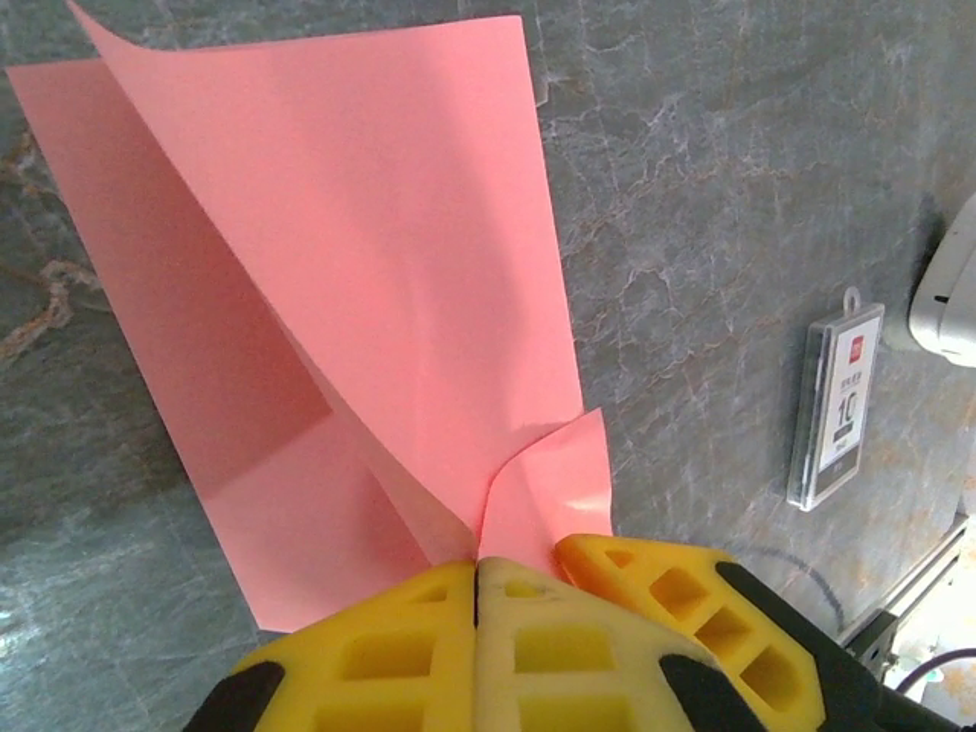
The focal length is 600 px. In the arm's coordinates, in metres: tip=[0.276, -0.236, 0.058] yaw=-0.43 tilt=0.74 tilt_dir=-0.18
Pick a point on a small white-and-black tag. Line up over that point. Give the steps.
Small white-and-black tag: at (836, 398)
Spot straight below the gripper: (351, 491)
Gap right in the image ~ 0.232 m
Gap up in the image ~ -0.032 m (measured parallel to the ground, though from here the point appears above the landing spot)
Image right, in the arm's axes = (cos(yaw), sin(yaw)) = (cos(-0.43), sin(-0.43)) = (0.909, -0.417)
Image up, in the arm's axes = (-sin(yaw), cos(yaw)) = (0.417, 0.909)
Move = gap right * image right + gap up * image up = 0.232 * (0.909, -0.417) + (-0.032) * (0.417, 0.909) = (0.198, -0.126) m
New position = tip + move = (0.276, -0.236) + (0.198, -0.126) = (0.474, -0.362) m
Length of the move = sqrt(0.198**2 + (-0.126)**2) = 0.235 m
Lined up before moving (within 0.02 m)? 0.235 >= 0.02, so no
